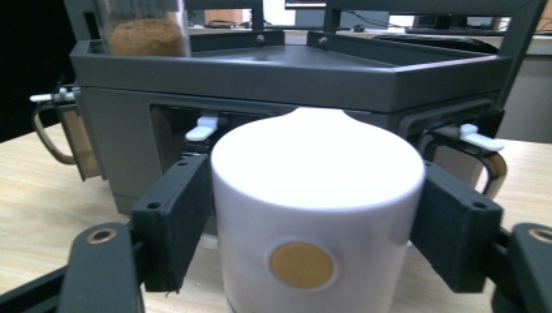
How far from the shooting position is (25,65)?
117.4cm

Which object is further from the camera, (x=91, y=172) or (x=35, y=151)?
(x=35, y=151)

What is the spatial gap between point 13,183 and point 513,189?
627 mm

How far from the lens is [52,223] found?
0.29 m

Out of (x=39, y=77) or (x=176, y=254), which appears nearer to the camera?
(x=176, y=254)

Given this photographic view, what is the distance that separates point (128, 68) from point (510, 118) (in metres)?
1.70

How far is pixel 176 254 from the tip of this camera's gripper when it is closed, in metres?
0.06

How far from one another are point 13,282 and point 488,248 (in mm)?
320

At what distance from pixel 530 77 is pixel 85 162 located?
1.70 m

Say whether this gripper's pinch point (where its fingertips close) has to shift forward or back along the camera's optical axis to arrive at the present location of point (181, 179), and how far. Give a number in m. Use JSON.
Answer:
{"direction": "back", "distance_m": 0.028}

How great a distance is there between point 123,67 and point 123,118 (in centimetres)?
4.3

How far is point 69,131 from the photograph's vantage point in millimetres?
288

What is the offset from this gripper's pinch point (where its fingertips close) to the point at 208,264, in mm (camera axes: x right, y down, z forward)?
(-68, 90, 140)

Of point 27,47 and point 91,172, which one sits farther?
point 27,47

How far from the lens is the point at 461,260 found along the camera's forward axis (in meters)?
0.07

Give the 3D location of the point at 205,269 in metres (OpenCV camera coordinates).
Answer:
(-0.062, 0.099, 0.247)

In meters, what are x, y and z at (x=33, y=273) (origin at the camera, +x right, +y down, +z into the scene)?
(-0.205, 0.099, 0.238)

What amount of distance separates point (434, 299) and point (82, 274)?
225 millimetres

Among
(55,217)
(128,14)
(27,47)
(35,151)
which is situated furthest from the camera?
(27,47)

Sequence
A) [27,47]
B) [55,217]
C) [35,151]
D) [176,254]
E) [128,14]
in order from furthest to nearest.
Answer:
[27,47] → [35,151] → [55,217] → [128,14] → [176,254]

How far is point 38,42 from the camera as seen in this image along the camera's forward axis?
3.987 feet

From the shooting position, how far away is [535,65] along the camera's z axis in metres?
1.25

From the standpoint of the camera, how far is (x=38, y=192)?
34.6cm

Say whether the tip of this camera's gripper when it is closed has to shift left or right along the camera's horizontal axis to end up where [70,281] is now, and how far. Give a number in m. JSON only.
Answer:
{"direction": "left", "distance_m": 0.047}

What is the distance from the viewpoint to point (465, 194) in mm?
75

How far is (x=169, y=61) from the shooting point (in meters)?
0.20

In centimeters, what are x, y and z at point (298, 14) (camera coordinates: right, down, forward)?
(14.8, -89.7, 179.4)
